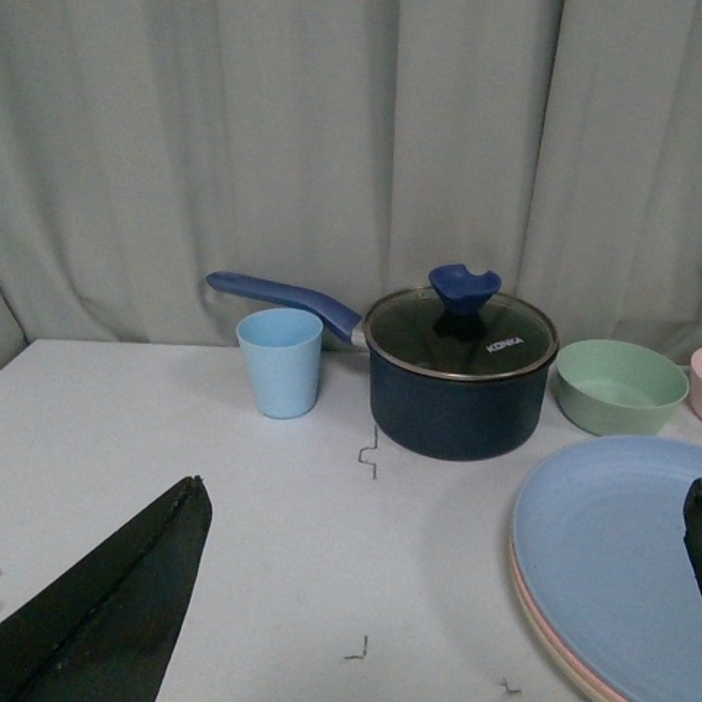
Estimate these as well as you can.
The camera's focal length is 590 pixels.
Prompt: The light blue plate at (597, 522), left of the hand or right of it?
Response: Right

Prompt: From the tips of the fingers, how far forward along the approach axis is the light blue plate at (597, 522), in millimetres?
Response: 233 mm

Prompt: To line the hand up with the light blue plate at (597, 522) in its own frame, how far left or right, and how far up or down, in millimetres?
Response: Right: 150 mm / down: 249 mm

